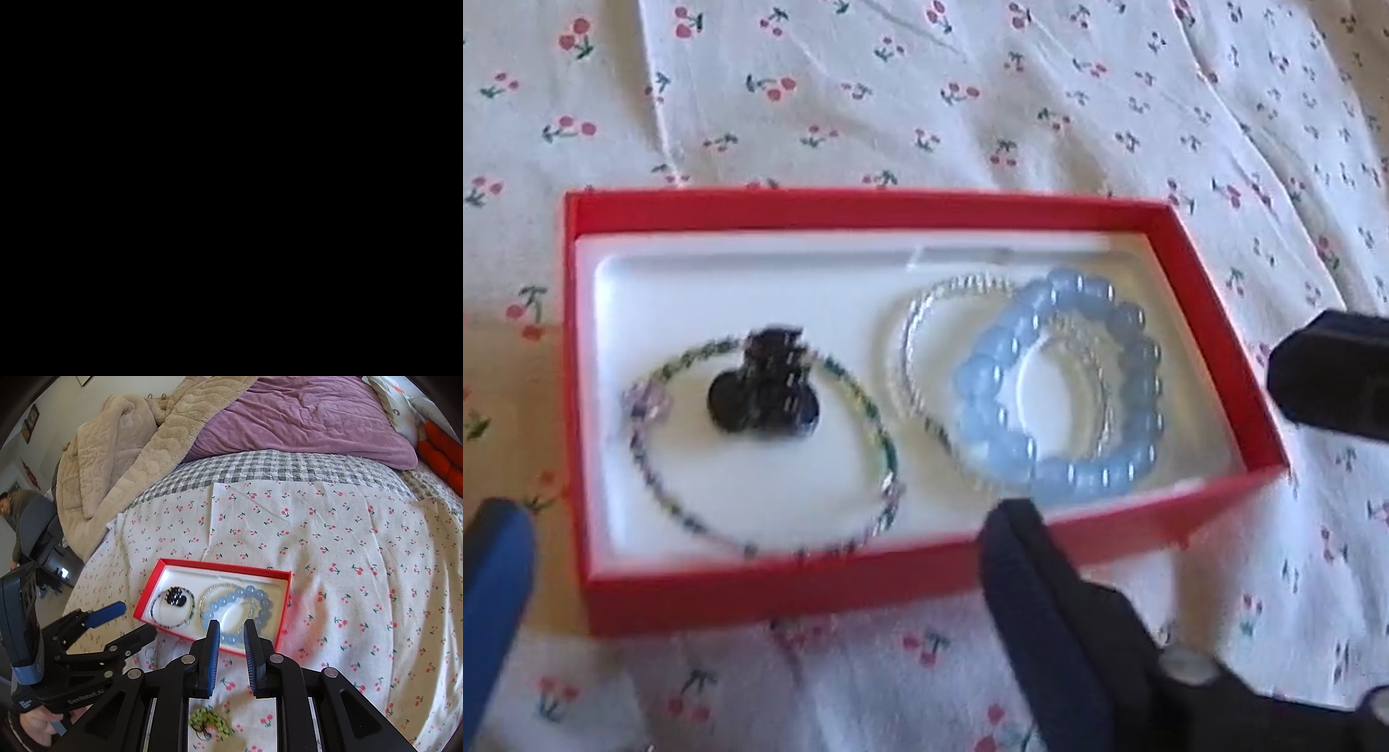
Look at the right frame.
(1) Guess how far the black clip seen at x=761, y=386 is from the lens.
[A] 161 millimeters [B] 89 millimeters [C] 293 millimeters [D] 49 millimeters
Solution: [A]
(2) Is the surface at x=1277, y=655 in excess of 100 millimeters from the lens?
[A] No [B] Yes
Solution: [B]
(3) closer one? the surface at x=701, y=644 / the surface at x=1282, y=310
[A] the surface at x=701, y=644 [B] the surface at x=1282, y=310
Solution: [A]
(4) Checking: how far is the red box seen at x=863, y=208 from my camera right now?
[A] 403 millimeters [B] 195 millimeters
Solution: [B]
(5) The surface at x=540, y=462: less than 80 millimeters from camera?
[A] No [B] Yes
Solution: [A]
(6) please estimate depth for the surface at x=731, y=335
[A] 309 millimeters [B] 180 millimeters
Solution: [B]
